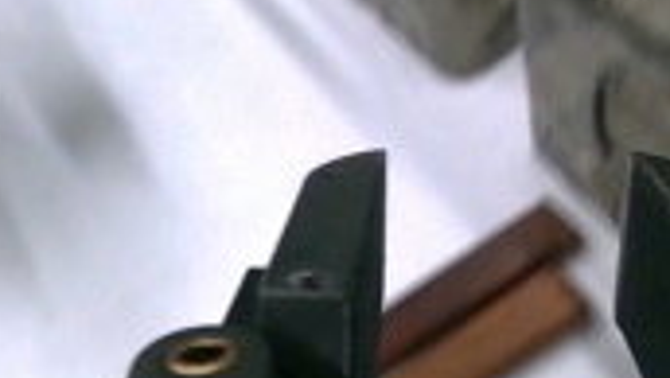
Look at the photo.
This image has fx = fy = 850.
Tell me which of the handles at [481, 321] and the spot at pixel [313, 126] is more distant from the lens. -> the spot at pixel [313, 126]
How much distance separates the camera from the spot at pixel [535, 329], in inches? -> 7.8 inches
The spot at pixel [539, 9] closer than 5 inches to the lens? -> nope
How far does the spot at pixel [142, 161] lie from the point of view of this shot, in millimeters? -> 280 millimeters
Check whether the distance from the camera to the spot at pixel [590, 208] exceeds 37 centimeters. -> nope
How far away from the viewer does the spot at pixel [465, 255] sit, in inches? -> 8.5 inches
